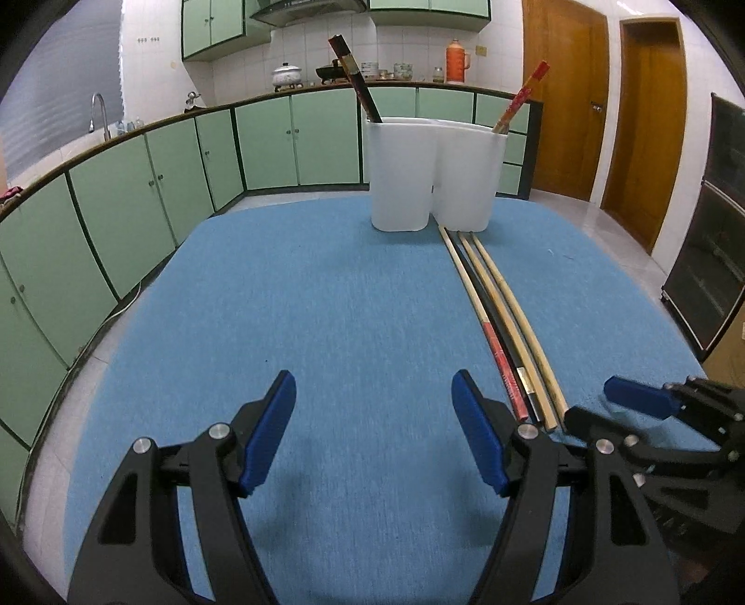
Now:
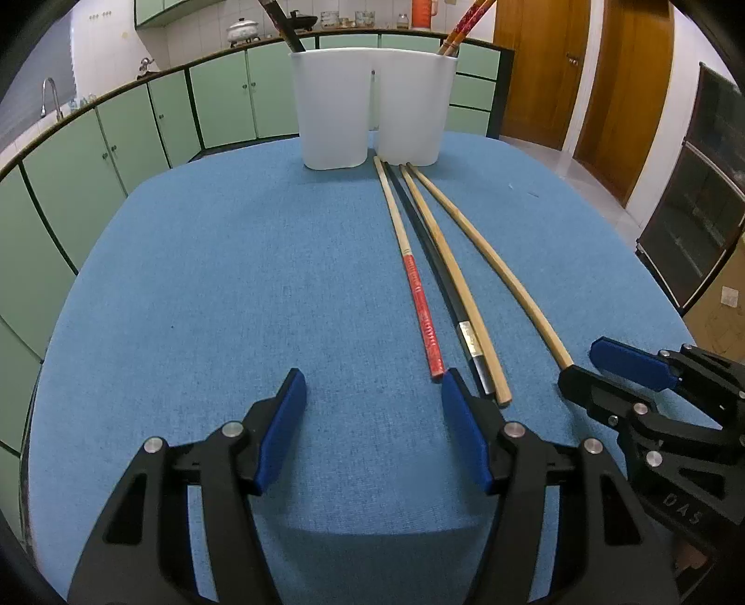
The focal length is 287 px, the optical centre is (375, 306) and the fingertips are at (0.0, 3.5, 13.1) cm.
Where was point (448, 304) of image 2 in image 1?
[508, 355]
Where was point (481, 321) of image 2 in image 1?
[532, 366]
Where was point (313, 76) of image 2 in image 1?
[388, 147]
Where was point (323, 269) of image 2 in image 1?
[405, 322]
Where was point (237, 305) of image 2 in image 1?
[331, 348]
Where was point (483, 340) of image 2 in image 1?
[534, 381]
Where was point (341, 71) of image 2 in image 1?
[412, 145]
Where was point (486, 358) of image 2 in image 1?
[537, 394]
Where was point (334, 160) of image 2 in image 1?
[401, 225]
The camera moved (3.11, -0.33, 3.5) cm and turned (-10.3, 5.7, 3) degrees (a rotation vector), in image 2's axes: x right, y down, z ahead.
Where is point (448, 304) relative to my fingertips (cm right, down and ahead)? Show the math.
Same point in image 1: (508, 355)
Lens distortion: too large to triangulate
Estimated depth ~ 14.4 cm
Right of the camera = (x - centre x) * depth / focal length = (448 - 375) * 14.4 / 287 = 3.7 cm
Down from the camera = (y - centre y) * depth / focal length = (304 - 306) * 14.4 / 287 = -0.1 cm
From the fingertips = (right, down, depth) - fingertips = (3.7, -0.1, 14.4) - (0.0, 3.5, 13.1) = (3.7, -3.6, 1.3) cm
Between the fingers? no
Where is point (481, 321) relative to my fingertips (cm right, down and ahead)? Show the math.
Same point in image 1: (532, 366)
Lens distortion: too large to triangulate
Estimated depth ~ 13.2 cm
Right of the camera ~ 5.1 cm
Down from the camera ~ 0.7 cm
From the fingertips = (right, down, depth) - fingertips = (5.1, 0.7, 13.2) - (0.0, 3.5, 13.1) = (5.1, -2.8, 0.1) cm
Between the fingers? no
